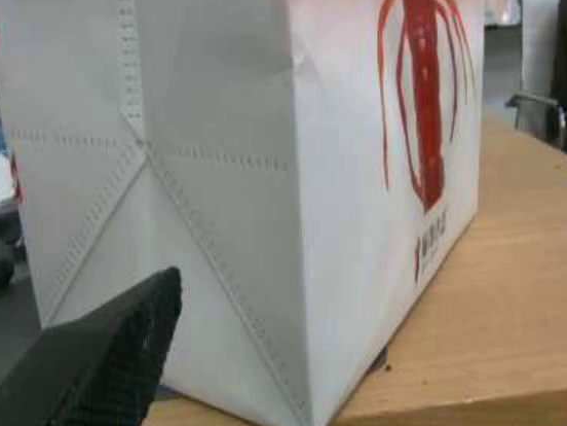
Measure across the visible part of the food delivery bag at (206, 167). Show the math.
Physical size ≈ 30.9 cm
Edges: (17, 167), (478, 167)
Apparent size = 478 - 17 = 461 px
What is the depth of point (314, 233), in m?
0.196
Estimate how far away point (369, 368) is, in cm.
24.9
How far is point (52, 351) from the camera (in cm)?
8.6
